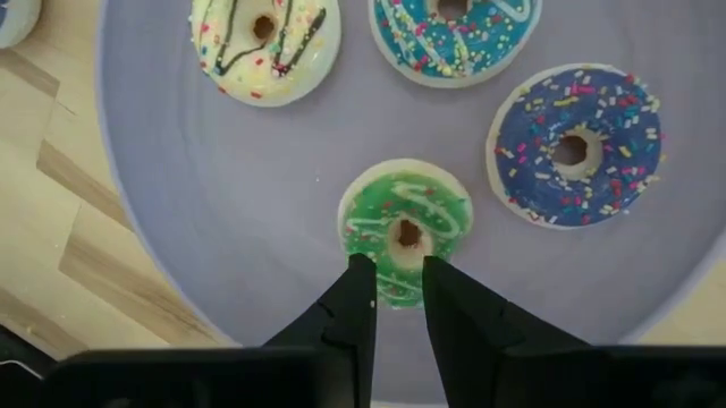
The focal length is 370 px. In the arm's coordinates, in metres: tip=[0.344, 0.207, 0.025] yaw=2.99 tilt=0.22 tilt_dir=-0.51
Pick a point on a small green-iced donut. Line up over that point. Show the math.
Small green-iced donut: at (405, 227)
Where the gripper would land: (404, 252)
Gap right in the image ≈ 0.000 m
Gap up in the image ≈ 0.009 m
Image right, in the arm's axes = (cos(yaw), sin(yaw)) = (cos(2.99), sin(2.99)) = (-0.989, 0.151)
Image up, in the arm's axes = (-sin(yaw), cos(yaw)) = (-0.151, -0.989)
Move = gap right × image right + gap up × image up = 0.000 × (-0.989, 0.151) + 0.009 × (-0.151, -0.989) = (-0.001, -0.009) m
Target = tip + move = (0.344, 0.207) + (-0.001, -0.009) = (0.343, 0.198) m
Length of the move = √((-0.001)² + (-0.009)²) = 0.009 m
Already lined up (within 0.02 m)? 0.009 < 0.02, so yes
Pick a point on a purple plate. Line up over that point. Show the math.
Purple plate: at (204, 194)
Where the gripper would land: (404, 252)
Gap right in the image ≈ -0.077 m
Gap up in the image ≈ 0.014 m
Image right, in the arm's axes = (cos(yaw), sin(yaw)) = (cos(2.99), sin(2.99)) = (-0.989, 0.151)
Image up, in the arm's axes = (-sin(yaw), cos(yaw)) = (-0.151, -0.989)
Move = gap right × image right + gap up × image up = -0.077 × (-0.989, 0.151) + 0.014 × (-0.151, -0.989) = (0.074, -0.025) m
Target = tip + move = (0.344, 0.207) + (0.074, -0.025) = (0.418, 0.182) m
Length of the move = √(0.074² + (-0.025)²) = 0.078 m
Already lined up (within 0.02 m)? 0.078 ≥ 0.02, so no
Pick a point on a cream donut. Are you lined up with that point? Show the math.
Cream donut: at (264, 41)
Where the gripper would land: (404, 252)
Gap right in the image ≈ -0.047 m
Gap up in the image ≈ 0.066 m
Image right, in the arm's axes = (cos(yaw), sin(yaw)) = (cos(2.99), sin(2.99)) = (-0.989, 0.151)
Image up, in the arm's axes = (-sin(yaw), cos(yaw)) = (-0.151, -0.989)
Move = gap right × image right + gap up × image up = -0.047 × (-0.989, 0.151) + 0.066 × (-0.151, -0.989) = (0.037, -0.072) m
Target = tip + move = (0.344, 0.207) + (0.037, -0.072) = (0.381, 0.135) m
Length of the move = √(0.037² + (-0.072)²) = 0.081 m
Lined up (within 0.02 m)? 0.081 ≥ 0.02, so no
